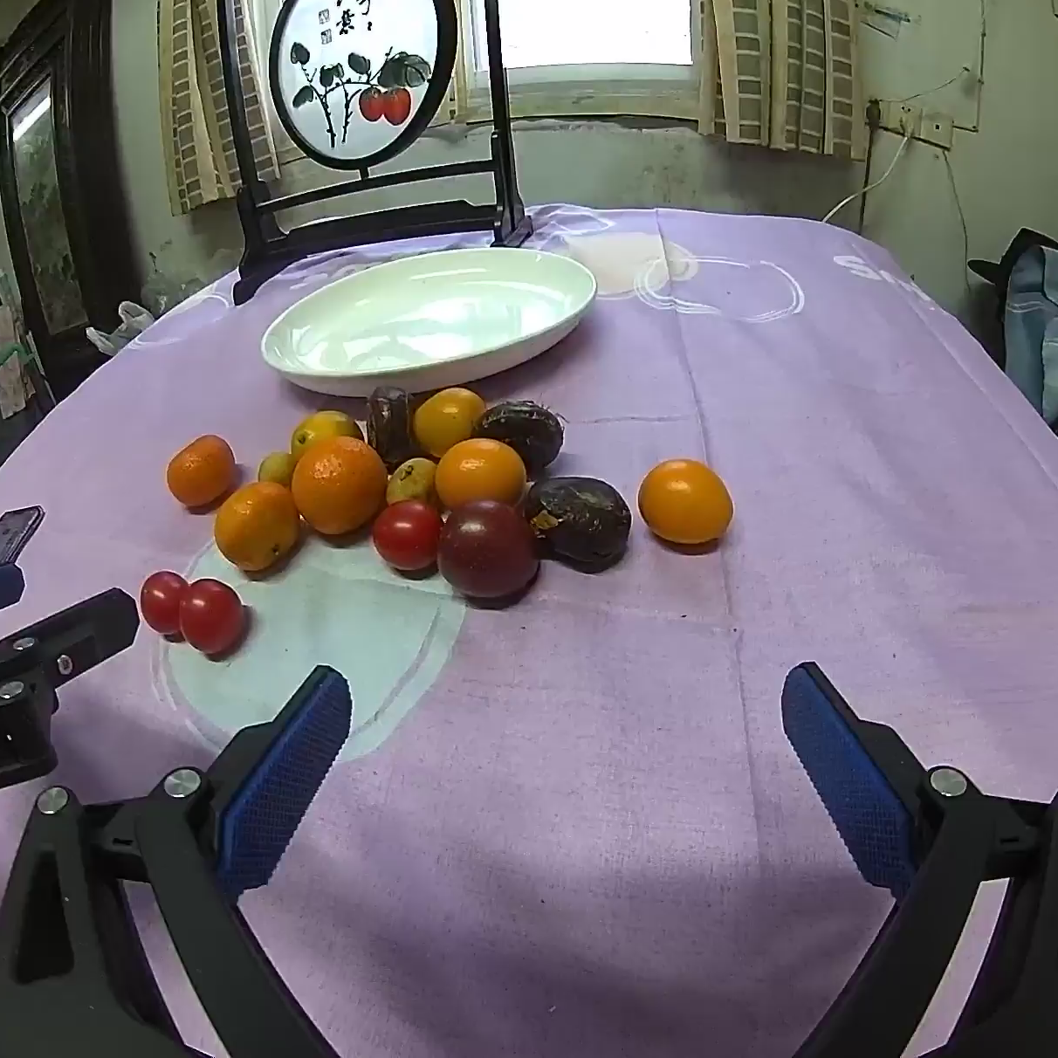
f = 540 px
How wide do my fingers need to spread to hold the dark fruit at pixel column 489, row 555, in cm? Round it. about 4 cm
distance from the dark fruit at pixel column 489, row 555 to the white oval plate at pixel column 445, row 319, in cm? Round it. about 28 cm
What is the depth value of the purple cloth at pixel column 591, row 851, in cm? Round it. about 14 cm
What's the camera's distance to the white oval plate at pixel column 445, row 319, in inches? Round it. about 16 in
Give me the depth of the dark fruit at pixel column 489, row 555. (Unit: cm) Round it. about 19 cm
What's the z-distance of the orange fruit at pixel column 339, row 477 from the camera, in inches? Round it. about 9 in
